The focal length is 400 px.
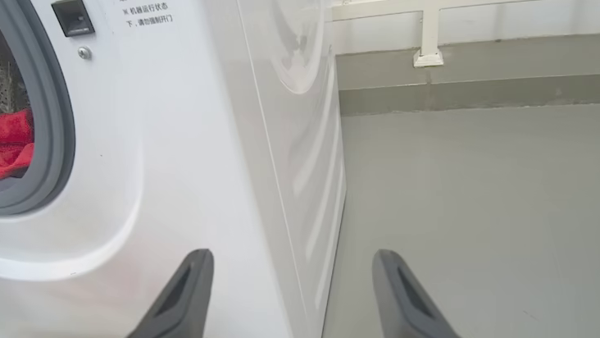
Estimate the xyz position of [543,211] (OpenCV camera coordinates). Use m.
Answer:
(0.388, 0.068, 0.654)

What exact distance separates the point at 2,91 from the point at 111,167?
341 millimetres

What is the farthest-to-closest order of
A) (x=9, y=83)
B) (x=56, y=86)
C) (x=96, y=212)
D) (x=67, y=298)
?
(x=9, y=83), (x=67, y=298), (x=96, y=212), (x=56, y=86)

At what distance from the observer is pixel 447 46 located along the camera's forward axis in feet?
3.50

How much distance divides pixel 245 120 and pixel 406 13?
2.758 feet

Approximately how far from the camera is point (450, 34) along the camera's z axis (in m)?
1.05

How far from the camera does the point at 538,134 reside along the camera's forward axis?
0.82 m

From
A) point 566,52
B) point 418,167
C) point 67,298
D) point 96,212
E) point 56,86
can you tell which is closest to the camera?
point 56,86

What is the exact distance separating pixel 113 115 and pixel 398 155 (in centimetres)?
64.7

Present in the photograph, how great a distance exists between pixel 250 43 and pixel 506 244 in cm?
52.0

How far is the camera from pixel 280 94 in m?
0.34

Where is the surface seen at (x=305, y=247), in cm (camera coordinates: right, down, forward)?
(0.5, 8.3, 42.0)

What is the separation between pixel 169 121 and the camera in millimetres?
254

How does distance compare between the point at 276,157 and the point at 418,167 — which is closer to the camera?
the point at 276,157

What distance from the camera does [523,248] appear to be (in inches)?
23.47

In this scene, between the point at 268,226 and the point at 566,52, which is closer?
the point at 268,226

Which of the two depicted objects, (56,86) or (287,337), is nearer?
(56,86)

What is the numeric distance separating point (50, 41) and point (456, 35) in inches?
39.18

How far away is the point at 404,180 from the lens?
76.8 centimetres

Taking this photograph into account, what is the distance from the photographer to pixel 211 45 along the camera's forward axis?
0.734ft

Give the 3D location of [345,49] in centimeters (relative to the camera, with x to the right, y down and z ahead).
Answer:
(11.5, -30.4, 106.2)

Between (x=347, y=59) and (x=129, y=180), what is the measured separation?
0.86 metres

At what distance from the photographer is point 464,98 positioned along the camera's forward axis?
3.011 feet
